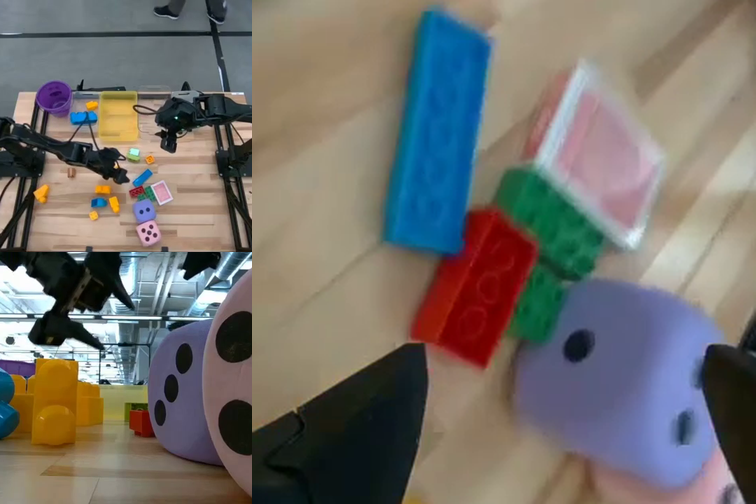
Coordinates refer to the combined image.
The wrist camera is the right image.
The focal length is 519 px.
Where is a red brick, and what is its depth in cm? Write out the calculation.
Location: (476, 284)
Edge pixels: (445, 352), (509, 223)
Apparent span = sqrt((509 - 445)^2 + (352 - 223)^2) = 144 px
Real span ≈ 6.3 cm
Distance from the camera = focal length * real span / apparent span = 519 * 6.3 / 144 = 22.7 cm
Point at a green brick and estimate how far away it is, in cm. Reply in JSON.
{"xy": [549, 240], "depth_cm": 25.0}
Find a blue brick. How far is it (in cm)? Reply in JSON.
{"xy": [437, 130], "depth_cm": 21.2}
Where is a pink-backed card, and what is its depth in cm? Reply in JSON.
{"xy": [595, 150], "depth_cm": 27.1}
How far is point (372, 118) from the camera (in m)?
0.203
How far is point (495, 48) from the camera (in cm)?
24.3
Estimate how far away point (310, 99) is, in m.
0.186
